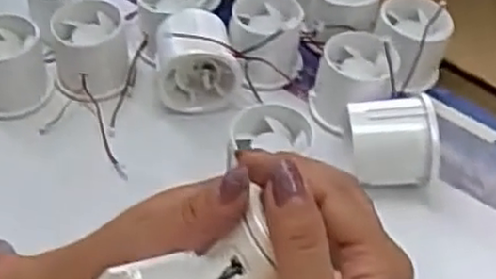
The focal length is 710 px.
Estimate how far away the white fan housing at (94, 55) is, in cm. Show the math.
Edges: (88, 0), (88, 100)
Actual size ≈ 7.2 cm
Size in pixels = 100 − 0 = 100 px
Depth = focal length × actual size ÷ size in pixels = 710 × 7.2 ÷ 100 = 51.1 cm
